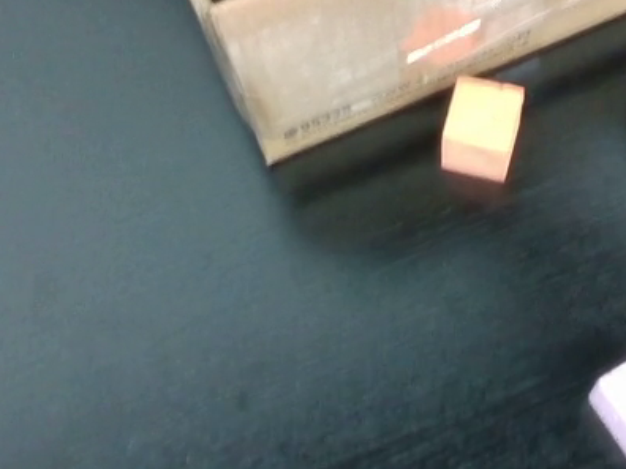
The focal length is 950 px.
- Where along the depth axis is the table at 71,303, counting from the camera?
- ~53.0 centimetres
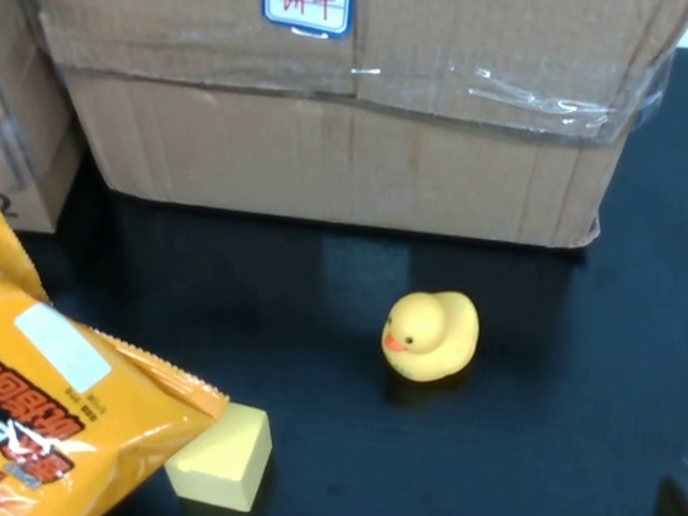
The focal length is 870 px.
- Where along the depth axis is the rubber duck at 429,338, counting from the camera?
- ~41.5 centimetres
